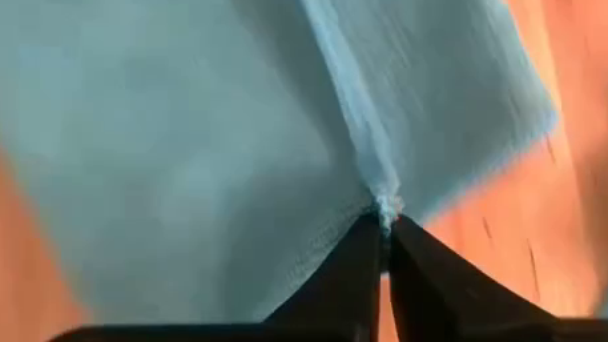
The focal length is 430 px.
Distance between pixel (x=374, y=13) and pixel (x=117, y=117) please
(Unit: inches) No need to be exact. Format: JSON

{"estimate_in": 3}

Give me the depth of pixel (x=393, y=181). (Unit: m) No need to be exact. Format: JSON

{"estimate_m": 0.13}

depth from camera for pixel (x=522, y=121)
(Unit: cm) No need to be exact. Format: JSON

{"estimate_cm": 13}

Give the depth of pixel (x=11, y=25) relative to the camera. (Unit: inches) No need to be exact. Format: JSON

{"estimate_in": 5}

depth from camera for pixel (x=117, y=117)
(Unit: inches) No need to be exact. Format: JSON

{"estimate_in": 5}

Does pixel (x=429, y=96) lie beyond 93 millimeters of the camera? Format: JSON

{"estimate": true}

